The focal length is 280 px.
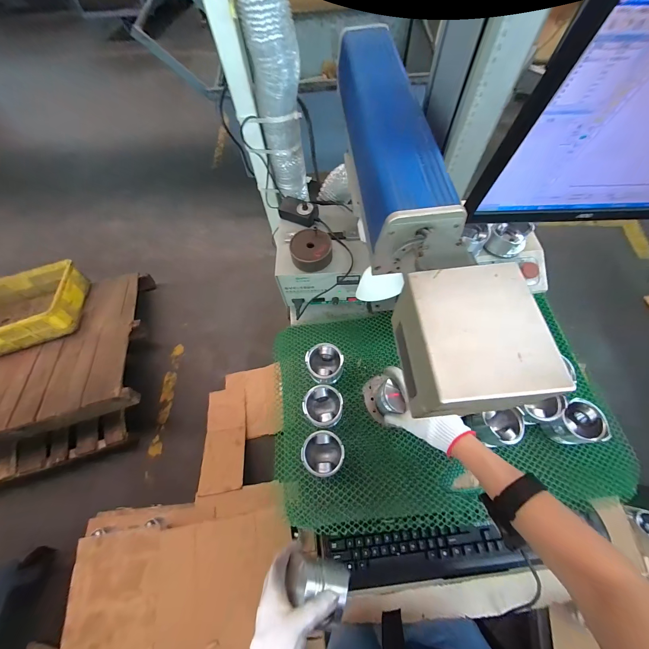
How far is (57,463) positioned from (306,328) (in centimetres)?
137.4

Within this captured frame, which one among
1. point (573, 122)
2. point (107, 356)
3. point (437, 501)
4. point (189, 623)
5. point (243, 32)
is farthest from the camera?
point (107, 356)

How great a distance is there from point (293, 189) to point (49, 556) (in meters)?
1.617

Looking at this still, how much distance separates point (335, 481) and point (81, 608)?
42.74 inches

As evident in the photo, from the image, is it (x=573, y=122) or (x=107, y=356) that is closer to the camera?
(x=573, y=122)

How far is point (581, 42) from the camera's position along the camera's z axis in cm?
27.6

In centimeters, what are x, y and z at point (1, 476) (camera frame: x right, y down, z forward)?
(-138.8, 65.3, 119.1)

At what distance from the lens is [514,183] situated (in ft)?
1.399

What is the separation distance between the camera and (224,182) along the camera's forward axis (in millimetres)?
2362

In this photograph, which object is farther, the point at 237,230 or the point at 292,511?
the point at 237,230

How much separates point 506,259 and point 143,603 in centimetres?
151.7

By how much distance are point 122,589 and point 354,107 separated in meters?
1.504

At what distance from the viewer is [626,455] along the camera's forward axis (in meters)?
0.546

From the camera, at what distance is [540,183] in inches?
16.90

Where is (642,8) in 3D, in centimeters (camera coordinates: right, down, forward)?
(28.4, -28.2, 24.8)

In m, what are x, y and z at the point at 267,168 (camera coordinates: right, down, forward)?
(-0.132, -0.361, 0.642)

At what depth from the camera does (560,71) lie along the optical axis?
0.300 m

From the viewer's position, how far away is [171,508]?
1.117 m

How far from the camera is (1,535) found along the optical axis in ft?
4.129

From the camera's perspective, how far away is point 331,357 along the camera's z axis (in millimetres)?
607

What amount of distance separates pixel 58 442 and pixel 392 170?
172.2 centimetres

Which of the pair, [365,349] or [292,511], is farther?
[365,349]

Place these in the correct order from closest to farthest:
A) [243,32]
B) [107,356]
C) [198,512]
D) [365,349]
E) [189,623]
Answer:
[243,32], [365,349], [189,623], [198,512], [107,356]
